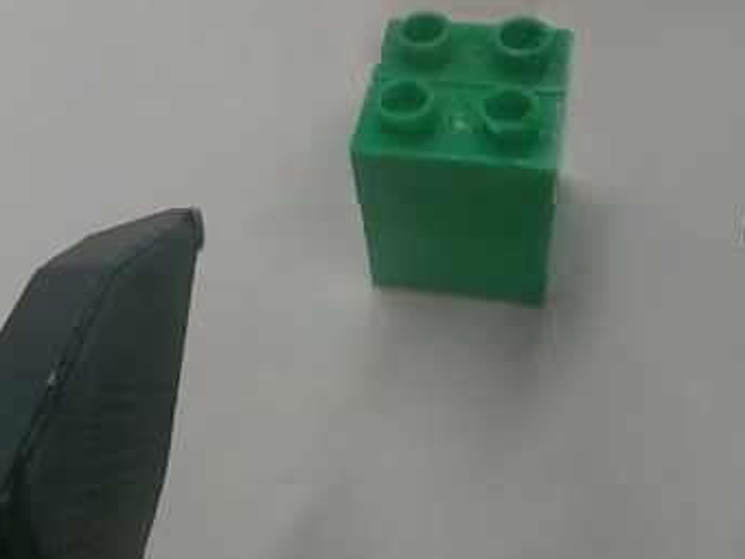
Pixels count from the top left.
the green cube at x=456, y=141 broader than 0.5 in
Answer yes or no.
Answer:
Yes.
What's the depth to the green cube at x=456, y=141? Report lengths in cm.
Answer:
12.7
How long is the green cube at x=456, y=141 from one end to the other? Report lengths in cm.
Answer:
4.4
